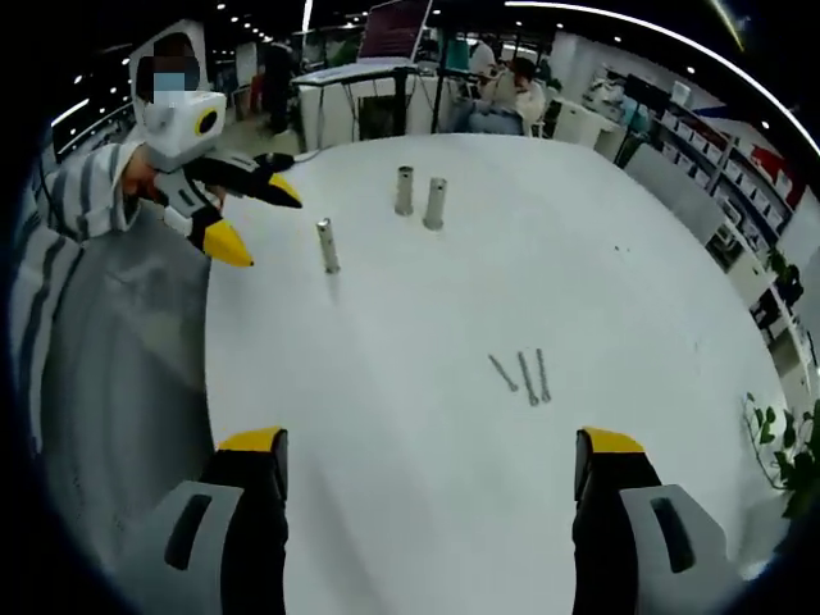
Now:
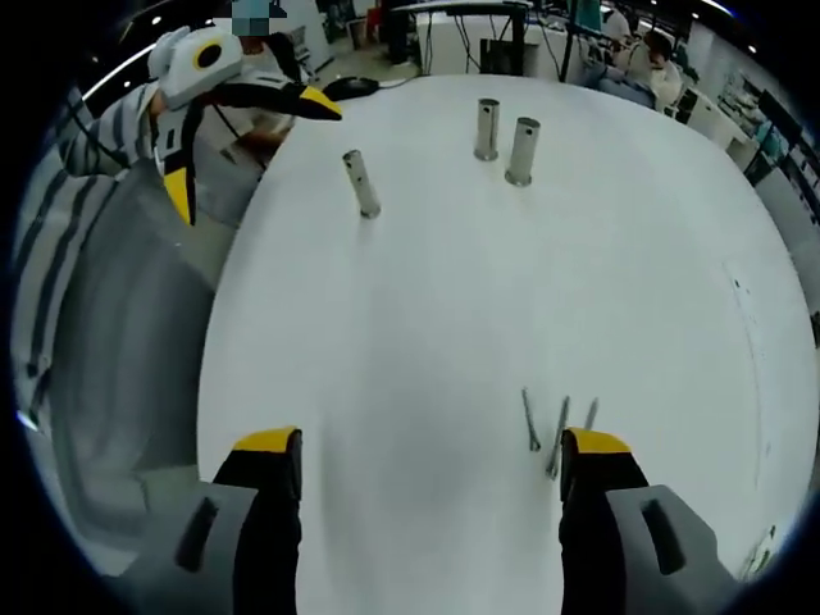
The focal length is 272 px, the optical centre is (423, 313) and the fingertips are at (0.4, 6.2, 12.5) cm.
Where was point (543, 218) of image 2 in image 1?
[460, 249]
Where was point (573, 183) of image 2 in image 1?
[475, 219]
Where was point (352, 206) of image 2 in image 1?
[315, 267]
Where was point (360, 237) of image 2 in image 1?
[331, 290]
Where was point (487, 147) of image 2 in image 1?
[406, 204]
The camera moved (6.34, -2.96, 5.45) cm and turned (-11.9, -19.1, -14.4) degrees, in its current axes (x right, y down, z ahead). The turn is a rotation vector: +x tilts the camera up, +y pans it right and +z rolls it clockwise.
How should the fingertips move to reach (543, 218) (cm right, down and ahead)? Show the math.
Match in image 1: (460, 249)
Lens distortion: too large to triangulate
Estimated depth ≈ 20.5 cm
Right of the camera ≈ 10.2 cm
Down from the camera ≈ -8.1 cm
From the fingertips = (right, down, depth) - fingertips = (10.2, -8.1, 20.5) - (0.4, 6.2, 12.5) = (9.8, -14.3, 8.0) cm
Is that point where the fingertips would close? no
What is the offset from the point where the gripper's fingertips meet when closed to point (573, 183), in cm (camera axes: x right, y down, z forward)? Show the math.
Match in image 1: (475, 219)
Lens distortion: too large to triangulate
Estimated depth ≈ 22.1 cm
Right of the camera ≈ 15.1 cm
Down from the camera ≈ -13.0 cm
From the fingertips = (right, down, depth) - fingertips = (15.1, -13.0, 22.1) - (0.4, 6.2, 12.5) = (14.7, -19.2, 9.6) cm
Is that point where the fingertips would close? no
